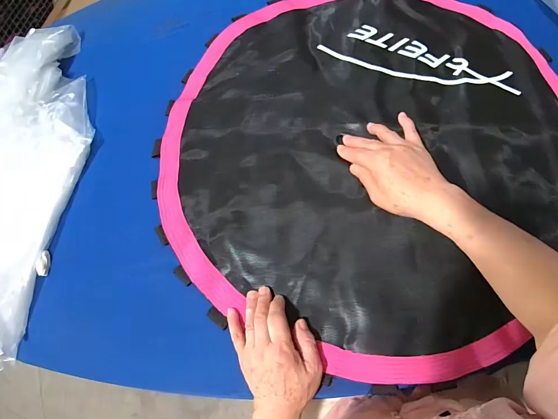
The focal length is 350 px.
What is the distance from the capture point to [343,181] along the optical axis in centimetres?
47.2

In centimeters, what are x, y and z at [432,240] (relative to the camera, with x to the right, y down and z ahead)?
(19.5, 4.1, 41.5)

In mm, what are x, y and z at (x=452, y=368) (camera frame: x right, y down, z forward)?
(206, 202, 363)

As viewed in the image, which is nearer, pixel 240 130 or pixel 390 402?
pixel 390 402

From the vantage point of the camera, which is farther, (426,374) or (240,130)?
(240,130)

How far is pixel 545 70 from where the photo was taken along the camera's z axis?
461 millimetres

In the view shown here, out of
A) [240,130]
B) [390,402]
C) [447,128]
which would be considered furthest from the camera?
[240,130]

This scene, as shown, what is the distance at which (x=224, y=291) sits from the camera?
1.525ft

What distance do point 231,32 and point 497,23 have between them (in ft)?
1.70

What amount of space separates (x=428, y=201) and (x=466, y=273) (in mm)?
118

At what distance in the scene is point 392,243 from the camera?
428mm

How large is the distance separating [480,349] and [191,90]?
60.8 cm

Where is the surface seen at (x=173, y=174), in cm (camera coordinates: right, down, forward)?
(-17.3, -5.4, 54.7)

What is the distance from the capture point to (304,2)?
0.61 meters

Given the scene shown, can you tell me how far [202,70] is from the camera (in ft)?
1.97

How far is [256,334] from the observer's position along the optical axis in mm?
404

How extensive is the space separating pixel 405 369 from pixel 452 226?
0.19 m

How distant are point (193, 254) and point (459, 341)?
37.3 cm

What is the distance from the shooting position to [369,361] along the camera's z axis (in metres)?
0.40

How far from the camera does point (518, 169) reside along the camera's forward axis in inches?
16.26

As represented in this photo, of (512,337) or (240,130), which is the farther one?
(240,130)

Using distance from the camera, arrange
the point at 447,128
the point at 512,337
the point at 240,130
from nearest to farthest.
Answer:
the point at 512,337
the point at 447,128
the point at 240,130

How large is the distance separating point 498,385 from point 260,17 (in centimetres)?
77.8
